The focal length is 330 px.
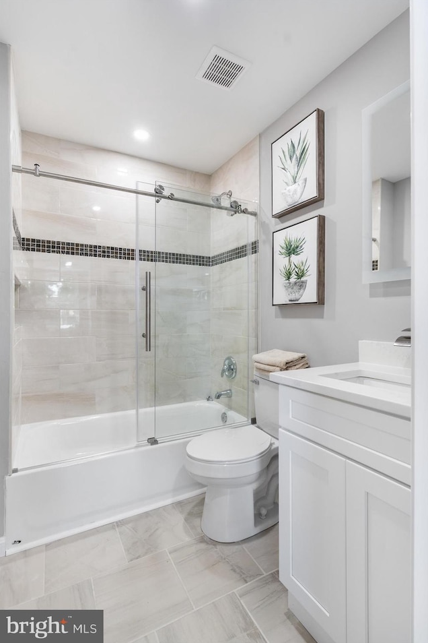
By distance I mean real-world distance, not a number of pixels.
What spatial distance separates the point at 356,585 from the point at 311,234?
5.24 ft

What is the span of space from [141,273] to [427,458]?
196cm

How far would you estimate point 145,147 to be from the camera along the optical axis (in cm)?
262

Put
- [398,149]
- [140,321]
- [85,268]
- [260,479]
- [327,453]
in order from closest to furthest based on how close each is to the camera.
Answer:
[327,453]
[398,149]
[260,479]
[140,321]
[85,268]

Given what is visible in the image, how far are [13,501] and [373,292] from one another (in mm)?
2063

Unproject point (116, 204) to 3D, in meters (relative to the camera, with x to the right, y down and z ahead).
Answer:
(-0.80, -0.95, 2.71)

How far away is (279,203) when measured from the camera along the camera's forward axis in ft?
7.17

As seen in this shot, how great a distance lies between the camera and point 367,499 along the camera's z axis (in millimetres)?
948

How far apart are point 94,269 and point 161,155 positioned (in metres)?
1.10

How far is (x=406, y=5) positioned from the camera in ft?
4.69

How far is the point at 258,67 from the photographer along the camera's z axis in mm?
1781

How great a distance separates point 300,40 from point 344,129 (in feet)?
1.53

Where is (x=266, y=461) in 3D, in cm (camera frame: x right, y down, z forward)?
(28, 75, 178)

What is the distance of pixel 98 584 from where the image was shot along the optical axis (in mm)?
1439

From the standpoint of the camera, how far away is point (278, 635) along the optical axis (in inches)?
47.5

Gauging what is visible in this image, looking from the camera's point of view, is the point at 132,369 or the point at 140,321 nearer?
the point at 140,321

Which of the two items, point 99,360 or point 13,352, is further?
point 99,360

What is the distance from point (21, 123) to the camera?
91.4 inches

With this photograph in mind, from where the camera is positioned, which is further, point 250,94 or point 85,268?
point 85,268

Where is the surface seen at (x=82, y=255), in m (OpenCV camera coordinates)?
(-1.02, -0.51, 2.57)

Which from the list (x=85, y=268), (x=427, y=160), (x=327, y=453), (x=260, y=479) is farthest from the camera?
(x=85, y=268)

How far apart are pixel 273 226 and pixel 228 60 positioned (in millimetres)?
969

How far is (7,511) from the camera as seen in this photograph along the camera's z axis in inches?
64.9
